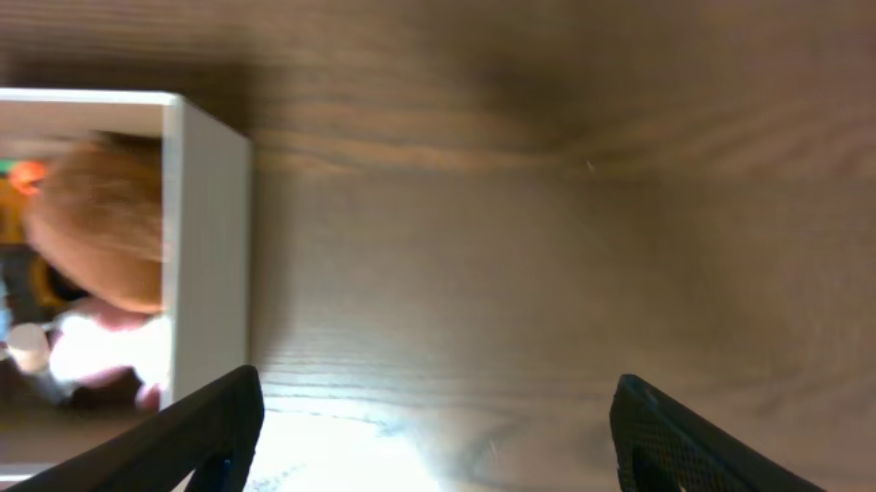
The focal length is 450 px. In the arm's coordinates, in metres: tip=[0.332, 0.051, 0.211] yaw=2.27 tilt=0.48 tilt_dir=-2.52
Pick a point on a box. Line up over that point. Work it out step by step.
Box: at (47, 435)
Spot straight below the gripper: (422, 308)
Error right in the image ≈ -0.215 m
Error up in the image ≈ -0.069 m
Image right, in the arm's axes = (cos(yaw), sin(yaw)) = (cos(2.27), sin(2.27)) = (-0.644, 0.765)
Image up, in the arm's axes = (-sin(yaw), cos(yaw)) = (-0.765, -0.644)
Move = error right · image right + error up · image up = -0.215 · (-0.644, 0.765) + (-0.069) · (-0.765, -0.644) = (0.191, -0.120) m
Target = tip + move = (0.332, 0.051) + (0.191, -0.120) = (0.523, -0.069) m
Distance to move = √(0.191² + (-0.120)²) = 0.226 m
Already lined up (within 0.02 m)? 0.226 ≥ 0.02, so no
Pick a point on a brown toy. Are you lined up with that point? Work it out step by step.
Brown toy: at (92, 211)
Spot straight below the gripper: (422, 308)
Error right in the image ≈ -0.167 m
Error up in the image ≈ 0.056 m
Image right, in the arm's axes = (cos(yaw), sin(yaw)) = (cos(2.27), sin(2.27)) = (-0.644, 0.765)
Image up, in the arm's axes = (-sin(yaw), cos(yaw)) = (-0.765, -0.644)
Move = error right · image right + error up · image up = -0.167 · (-0.644, 0.765) + 0.056 · (-0.765, -0.644) = (0.065, -0.164) m
Target = tip + move = (0.332, 0.051) + (0.065, -0.164) = (0.397, -0.113) m
Distance to move = √(0.065² + (-0.164)²) = 0.176 m
Lined up (within 0.02 m)? 0.176 ≥ 0.02, so no
